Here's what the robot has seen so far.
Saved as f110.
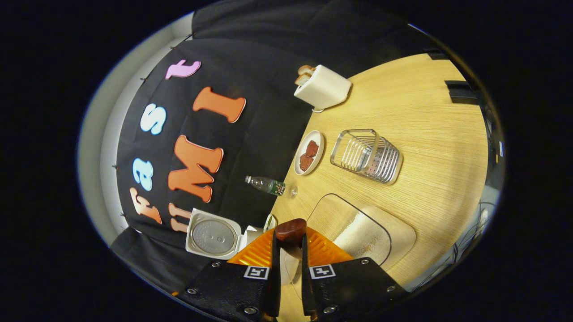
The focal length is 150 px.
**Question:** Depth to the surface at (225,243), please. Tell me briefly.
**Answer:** It's 22.0 inches away.

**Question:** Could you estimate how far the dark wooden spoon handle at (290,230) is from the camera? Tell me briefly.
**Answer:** About 4.4 inches from the camera.

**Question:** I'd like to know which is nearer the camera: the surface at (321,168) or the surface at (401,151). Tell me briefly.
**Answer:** Closer: the surface at (401,151)

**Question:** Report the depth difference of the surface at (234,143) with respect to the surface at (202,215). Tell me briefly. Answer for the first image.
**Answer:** The surface at (234,143) sits 7.9 inches further back.

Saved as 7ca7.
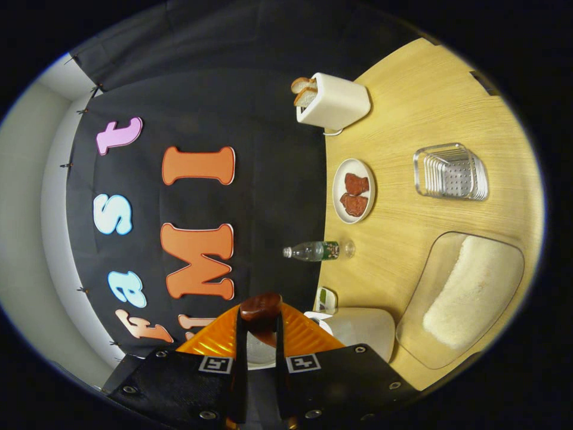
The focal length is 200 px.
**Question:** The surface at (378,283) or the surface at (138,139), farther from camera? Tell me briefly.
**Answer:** The surface at (138,139) is more distant.

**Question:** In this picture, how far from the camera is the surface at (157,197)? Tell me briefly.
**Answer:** I'd say 25.0 inches.

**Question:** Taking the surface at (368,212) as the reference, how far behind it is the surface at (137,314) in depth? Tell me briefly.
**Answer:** Roughly 4.7 inches farther from the camera.

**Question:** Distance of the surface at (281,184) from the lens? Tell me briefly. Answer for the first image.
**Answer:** Estimated at 23.2 inches.

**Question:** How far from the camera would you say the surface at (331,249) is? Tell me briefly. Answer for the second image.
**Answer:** Depth: 22.0 inches.

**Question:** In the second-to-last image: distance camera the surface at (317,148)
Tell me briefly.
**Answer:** 21.4 inches from the camera.

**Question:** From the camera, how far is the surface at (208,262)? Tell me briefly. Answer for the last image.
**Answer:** It's roughly 28.2 inches from the lens.

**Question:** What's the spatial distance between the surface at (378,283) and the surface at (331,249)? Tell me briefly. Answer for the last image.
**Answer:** About 7.2 inches apart.

